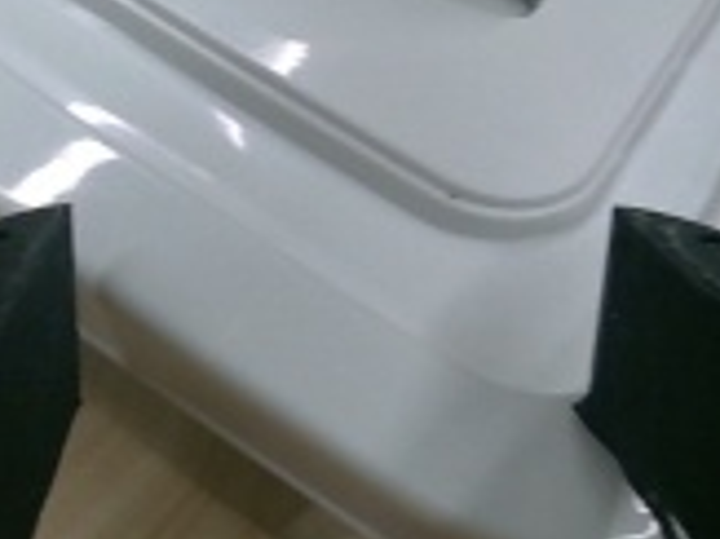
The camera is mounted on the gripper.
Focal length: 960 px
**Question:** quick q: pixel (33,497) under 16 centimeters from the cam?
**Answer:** yes

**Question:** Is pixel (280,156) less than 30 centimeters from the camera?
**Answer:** yes

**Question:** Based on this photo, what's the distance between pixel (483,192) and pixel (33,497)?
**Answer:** Looks like 8.5 centimeters.

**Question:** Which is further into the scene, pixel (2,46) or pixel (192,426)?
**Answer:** It would be pixel (192,426).

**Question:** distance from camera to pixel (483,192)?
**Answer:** It's roughly 14.7 centimeters from the lens.

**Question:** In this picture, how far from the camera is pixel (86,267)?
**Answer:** I'd estimate 11.1 centimeters.

